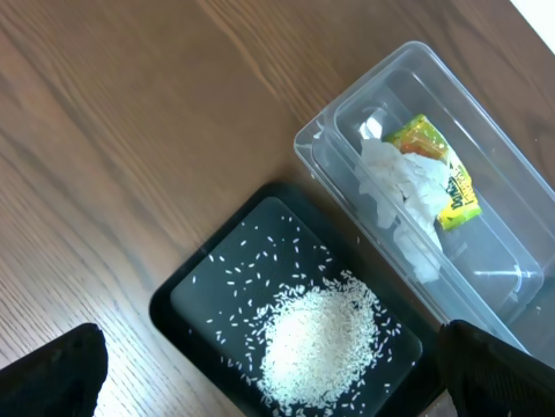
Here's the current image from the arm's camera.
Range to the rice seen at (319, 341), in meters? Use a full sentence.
The camera sees the rice seen at (319, 341) at a depth of 0.404 m.
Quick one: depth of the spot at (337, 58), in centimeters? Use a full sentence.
The spot at (337, 58) has a depth from the camera of 45.3 cm.
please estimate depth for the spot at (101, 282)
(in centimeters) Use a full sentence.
From the lens, the spot at (101, 282) is about 37.6 cm away.
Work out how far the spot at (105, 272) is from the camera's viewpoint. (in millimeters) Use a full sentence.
From the lens, the spot at (105, 272) is about 378 mm away.
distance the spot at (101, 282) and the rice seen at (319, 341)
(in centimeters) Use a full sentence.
As the crow flies, the spot at (101, 282) to the rice seen at (319, 341) is 23.6 cm.
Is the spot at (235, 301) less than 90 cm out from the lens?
yes
